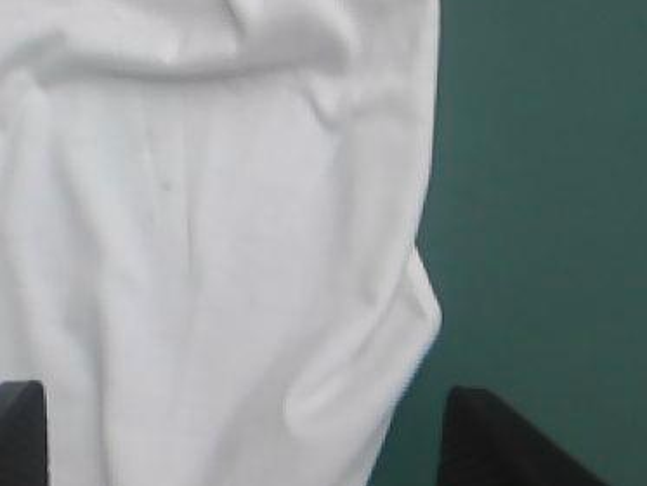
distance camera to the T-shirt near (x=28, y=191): 35.3 centimetres.
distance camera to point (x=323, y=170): 35.0 centimetres.
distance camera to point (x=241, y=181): 35.0 centimetres.
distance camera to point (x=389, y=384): 33.7 centimetres.
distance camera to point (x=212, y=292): 34.1 centimetres.
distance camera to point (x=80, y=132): 35.6 centimetres.
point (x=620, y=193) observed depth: 34.5 centimetres.
